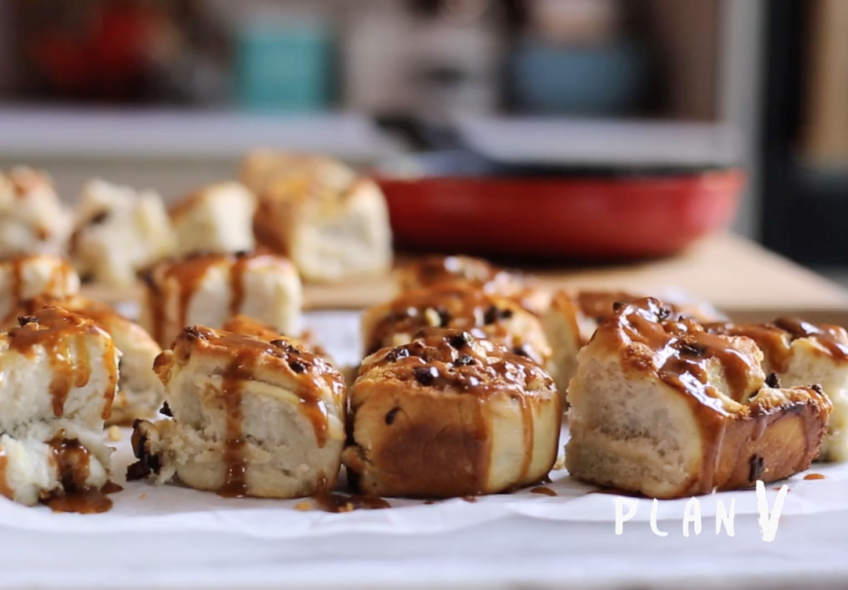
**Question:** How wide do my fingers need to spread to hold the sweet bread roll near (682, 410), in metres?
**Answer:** 0.065

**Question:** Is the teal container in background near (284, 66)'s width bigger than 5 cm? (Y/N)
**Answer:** Y

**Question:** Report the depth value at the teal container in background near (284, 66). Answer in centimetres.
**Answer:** 181.5

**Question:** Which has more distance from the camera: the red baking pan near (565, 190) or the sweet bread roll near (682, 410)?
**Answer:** red baking pan

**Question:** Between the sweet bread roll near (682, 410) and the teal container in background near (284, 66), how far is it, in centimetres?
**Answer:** 129.2

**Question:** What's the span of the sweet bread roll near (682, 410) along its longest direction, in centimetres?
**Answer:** 9.5

